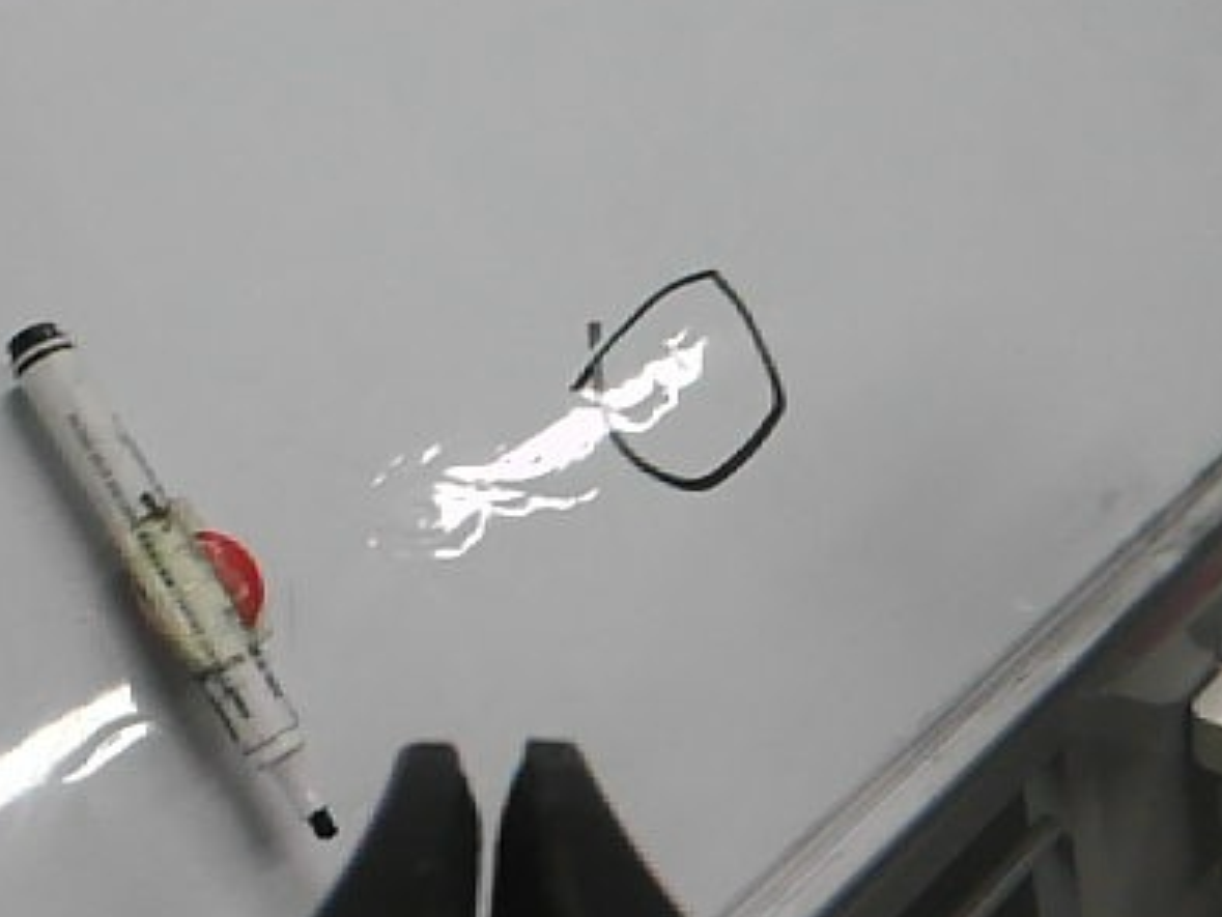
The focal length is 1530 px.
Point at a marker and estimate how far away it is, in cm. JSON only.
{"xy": [191, 604], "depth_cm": 34.3}
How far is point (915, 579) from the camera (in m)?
0.482
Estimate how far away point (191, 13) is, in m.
0.421
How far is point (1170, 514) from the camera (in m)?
0.551
